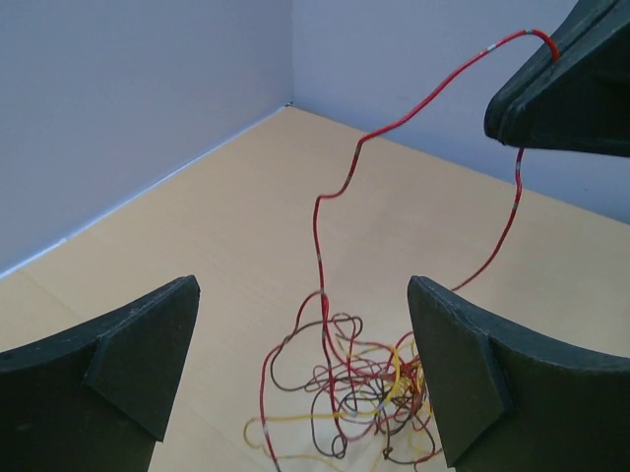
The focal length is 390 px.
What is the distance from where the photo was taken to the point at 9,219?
1.584 ft

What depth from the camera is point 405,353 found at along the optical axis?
439 mm

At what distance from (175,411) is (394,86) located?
2.130ft

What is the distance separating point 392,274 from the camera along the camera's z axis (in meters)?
0.521

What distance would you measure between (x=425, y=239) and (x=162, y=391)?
50.4 cm

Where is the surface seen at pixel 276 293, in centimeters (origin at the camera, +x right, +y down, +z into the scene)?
(-5.3, 6.6, 49.3)

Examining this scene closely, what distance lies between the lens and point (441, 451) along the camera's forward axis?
1.194 feet

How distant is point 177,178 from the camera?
0.660m

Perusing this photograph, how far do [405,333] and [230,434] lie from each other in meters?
0.221

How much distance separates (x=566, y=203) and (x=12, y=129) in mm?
810

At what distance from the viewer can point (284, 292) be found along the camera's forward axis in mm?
495

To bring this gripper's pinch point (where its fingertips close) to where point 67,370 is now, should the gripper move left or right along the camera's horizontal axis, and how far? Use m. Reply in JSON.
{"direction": "left", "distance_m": 0.042}

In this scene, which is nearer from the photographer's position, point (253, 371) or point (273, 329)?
point (253, 371)

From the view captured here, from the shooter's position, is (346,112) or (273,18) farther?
(346,112)

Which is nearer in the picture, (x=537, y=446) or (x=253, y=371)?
(x=537, y=446)

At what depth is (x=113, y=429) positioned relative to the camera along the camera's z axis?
0.089 m

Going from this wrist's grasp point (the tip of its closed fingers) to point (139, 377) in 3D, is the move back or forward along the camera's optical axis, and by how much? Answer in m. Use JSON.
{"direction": "back", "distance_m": 0.048}

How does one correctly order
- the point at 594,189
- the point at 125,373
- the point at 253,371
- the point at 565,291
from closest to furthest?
1. the point at 125,373
2. the point at 253,371
3. the point at 565,291
4. the point at 594,189

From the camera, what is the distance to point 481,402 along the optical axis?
8.6 centimetres

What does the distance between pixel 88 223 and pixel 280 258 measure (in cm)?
29.7

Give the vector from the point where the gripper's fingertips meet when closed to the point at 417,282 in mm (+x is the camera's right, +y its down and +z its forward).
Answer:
(43, -1, -8)

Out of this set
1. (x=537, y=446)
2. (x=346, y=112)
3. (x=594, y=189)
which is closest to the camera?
(x=537, y=446)

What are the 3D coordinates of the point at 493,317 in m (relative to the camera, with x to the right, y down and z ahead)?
(0.046, 0.020, 0.100)

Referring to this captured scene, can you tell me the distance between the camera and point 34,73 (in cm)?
44.0

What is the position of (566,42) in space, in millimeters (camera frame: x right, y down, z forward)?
(81, -64, 123)

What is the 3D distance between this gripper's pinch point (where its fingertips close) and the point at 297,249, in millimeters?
401

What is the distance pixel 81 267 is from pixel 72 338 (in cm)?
49.7
